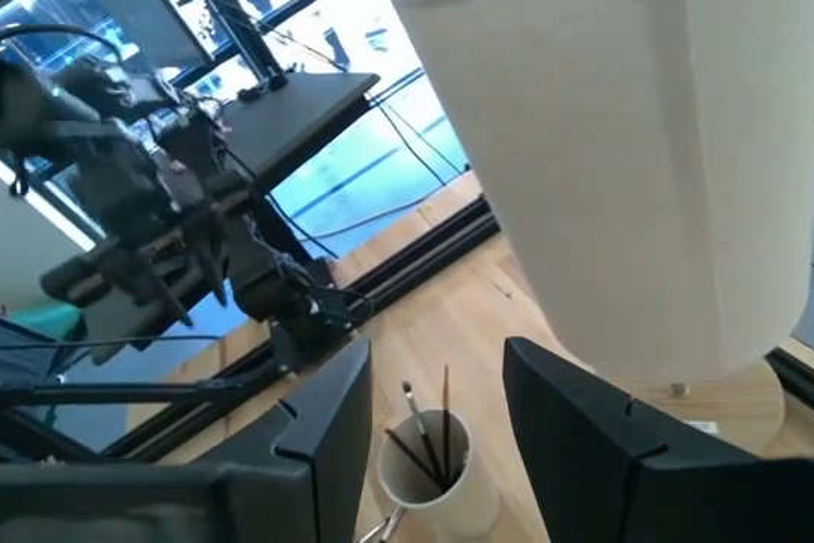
If someone denied that the tall white cylinder at x=633, y=106 is farther from the camera than the small cup at x=462, y=507, would they be right or wrong?
1. right
2. wrong
Answer: 1.
A rangefinder aimed at the small cup at x=462, y=507 accidentally measured the tall white cylinder at x=633, y=106 instead. Is the resulting reading for the small cup at x=462, y=507 too low or too high?
1. too high
2. too low
Answer: 2.
Ranking the objects by how close they appear to the image's bottom edge, closest first, does the small cup at x=462, y=507 rank above the tall white cylinder at x=633, y=106?
1. yes
2. no
Answer: 1.
If I drag the small cup at x=462, y=507 straight away from the tall white cylinder at x=633, y=106, which way does it move in the image, left or right?
1. right
2. left
Answer: 2.
Turn this photo upside down. Is the gripper then to the left or right of the tall white cylinder at x=633, y=106?
1. left
2. right
Answer: 2.
